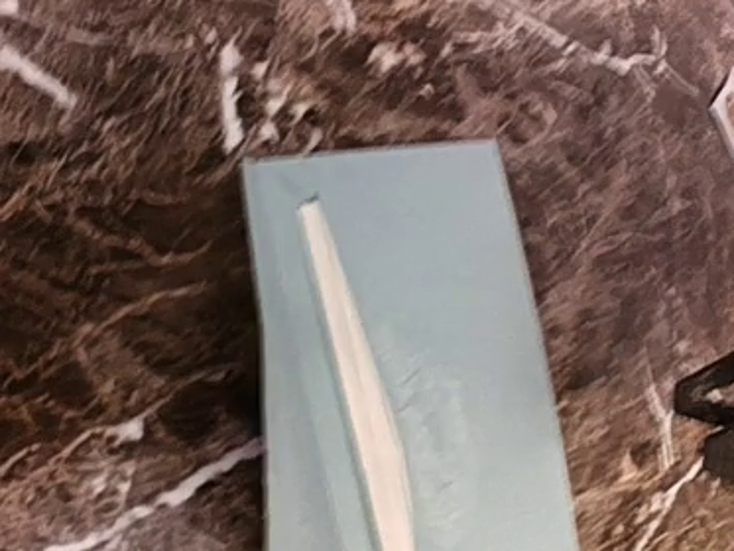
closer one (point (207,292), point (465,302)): point (207,292)
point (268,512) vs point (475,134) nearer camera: point (268,512)
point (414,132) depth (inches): 10.3
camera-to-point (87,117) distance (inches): 7.6
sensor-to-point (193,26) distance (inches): 8.5
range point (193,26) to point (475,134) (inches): 4.9
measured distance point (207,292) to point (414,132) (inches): 4.2
